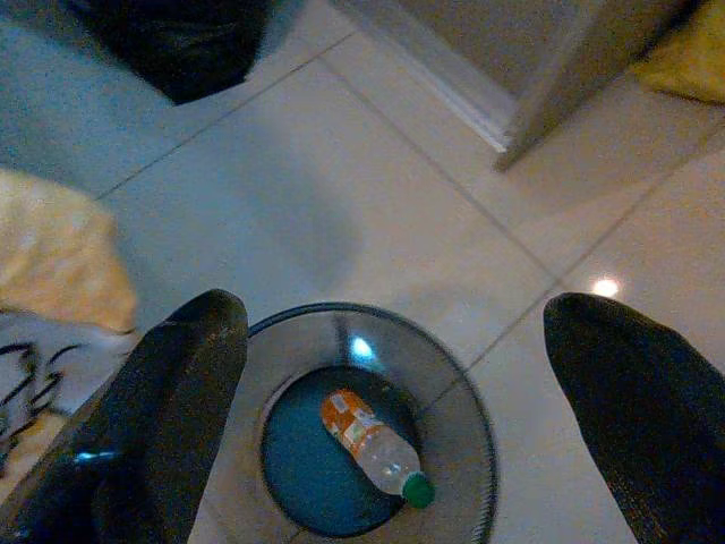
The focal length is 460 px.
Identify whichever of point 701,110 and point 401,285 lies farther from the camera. point 701,110
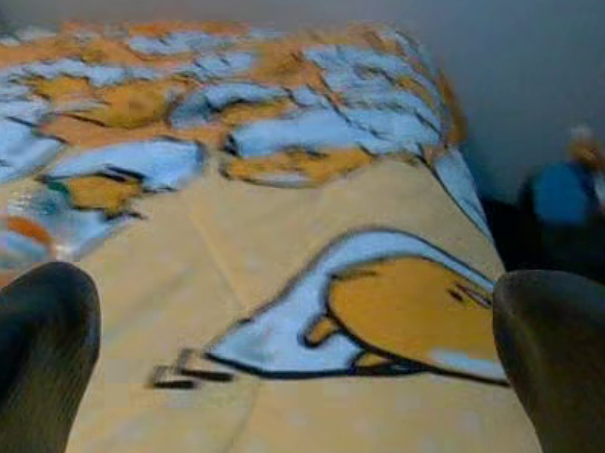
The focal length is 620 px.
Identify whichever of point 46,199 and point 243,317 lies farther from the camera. point 46,199
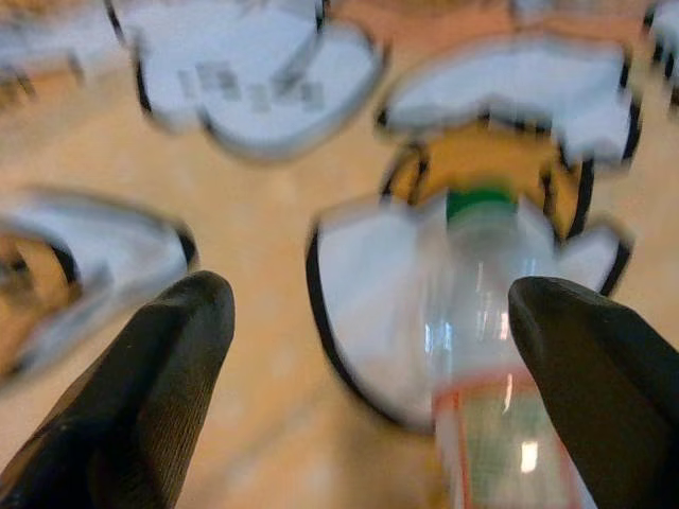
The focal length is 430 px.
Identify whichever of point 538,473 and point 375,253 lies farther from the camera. point 375,253
